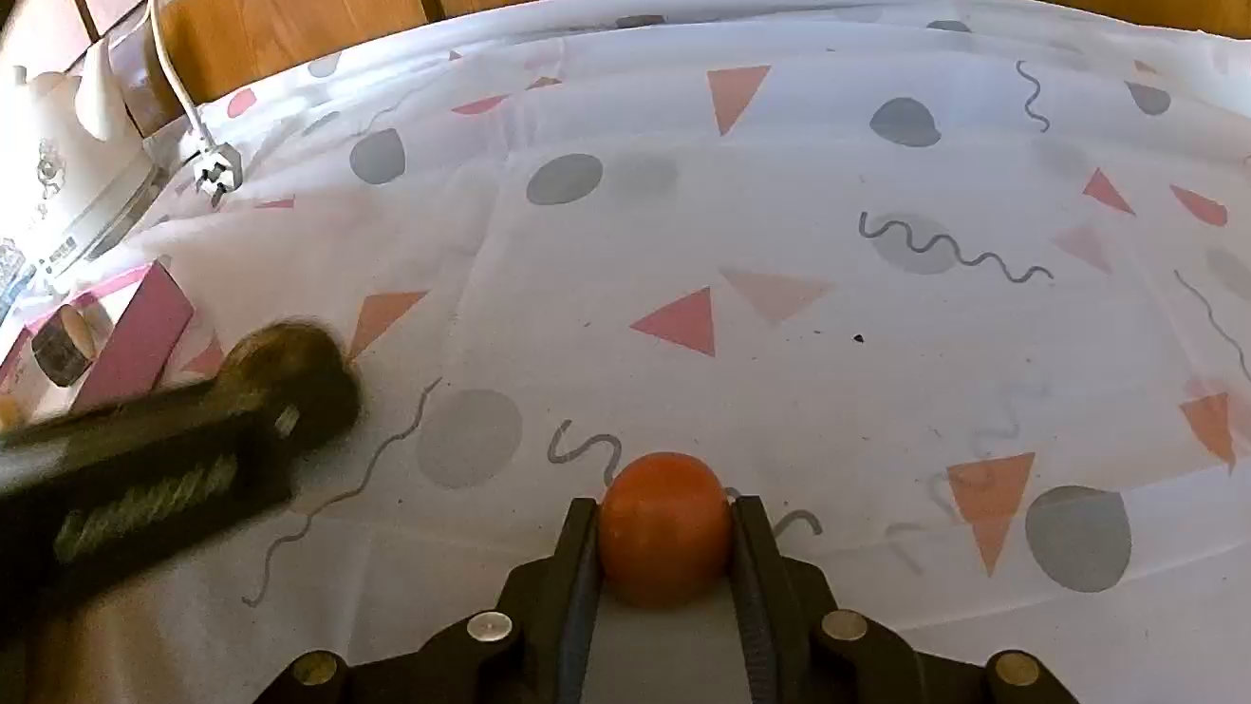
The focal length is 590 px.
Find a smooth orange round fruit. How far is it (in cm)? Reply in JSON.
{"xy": [666, 527], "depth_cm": 10.5}
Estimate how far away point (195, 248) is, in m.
0.219
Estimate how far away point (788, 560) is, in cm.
9.7
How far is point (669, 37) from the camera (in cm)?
28.6
